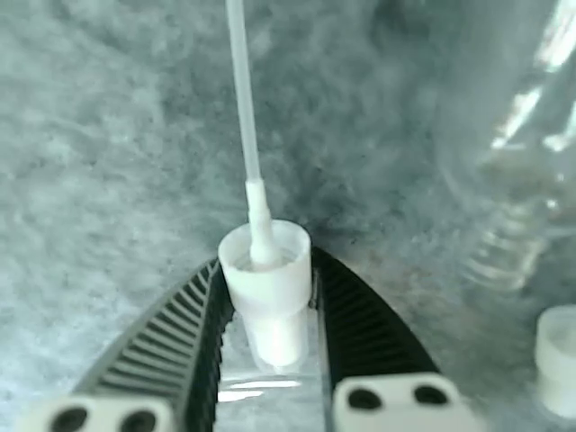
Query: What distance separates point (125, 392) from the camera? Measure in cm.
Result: Around 7.9 cm
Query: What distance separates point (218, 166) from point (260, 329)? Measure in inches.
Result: Around 2.0 in
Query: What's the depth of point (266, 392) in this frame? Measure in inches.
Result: Around 6.1 in
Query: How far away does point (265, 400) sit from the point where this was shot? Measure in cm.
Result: Around 15.6 cm
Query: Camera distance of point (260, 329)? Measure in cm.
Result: Around 12.1 cm
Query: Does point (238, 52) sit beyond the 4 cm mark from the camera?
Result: Yes
